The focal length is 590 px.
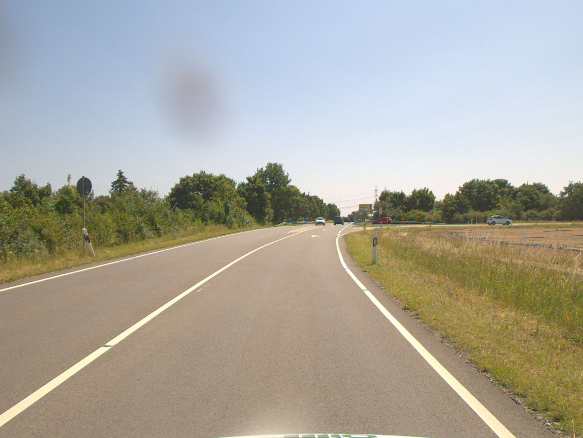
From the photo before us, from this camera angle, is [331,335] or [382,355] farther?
[331,335]

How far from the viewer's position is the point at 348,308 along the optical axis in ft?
32.6

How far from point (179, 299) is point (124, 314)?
1.69 metres

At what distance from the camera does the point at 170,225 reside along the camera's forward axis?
47418 millimetres

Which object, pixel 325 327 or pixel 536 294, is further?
pixel 536 294

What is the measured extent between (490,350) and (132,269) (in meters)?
11.7

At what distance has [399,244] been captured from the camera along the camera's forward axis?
82.8 ft

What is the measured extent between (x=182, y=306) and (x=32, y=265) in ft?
34.1

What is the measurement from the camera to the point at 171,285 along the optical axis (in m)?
12.8

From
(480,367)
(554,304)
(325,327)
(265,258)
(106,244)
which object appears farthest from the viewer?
(106,244)

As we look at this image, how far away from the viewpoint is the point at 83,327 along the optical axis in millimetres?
8078

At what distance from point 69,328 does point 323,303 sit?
4.42 meters

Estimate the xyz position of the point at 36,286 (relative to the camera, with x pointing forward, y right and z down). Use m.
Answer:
(12.43, -5.34, 1.35)

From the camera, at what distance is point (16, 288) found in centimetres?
1218

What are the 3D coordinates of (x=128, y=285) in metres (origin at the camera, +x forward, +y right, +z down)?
(12.83, -3.55, 1.37)

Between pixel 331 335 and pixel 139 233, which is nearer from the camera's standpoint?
pixel 331 335

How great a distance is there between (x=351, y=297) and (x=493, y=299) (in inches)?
109

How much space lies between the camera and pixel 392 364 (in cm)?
622

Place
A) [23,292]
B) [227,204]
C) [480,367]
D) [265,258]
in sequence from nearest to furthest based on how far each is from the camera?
[480,367] → [23,292] → [265,258] → [227,204]

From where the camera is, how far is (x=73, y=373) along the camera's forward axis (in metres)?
5.70

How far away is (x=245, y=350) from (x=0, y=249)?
48.9 feet

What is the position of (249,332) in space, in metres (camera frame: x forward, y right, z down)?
(7.83, -0.57, 1.43)

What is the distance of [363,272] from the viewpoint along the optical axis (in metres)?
16.7
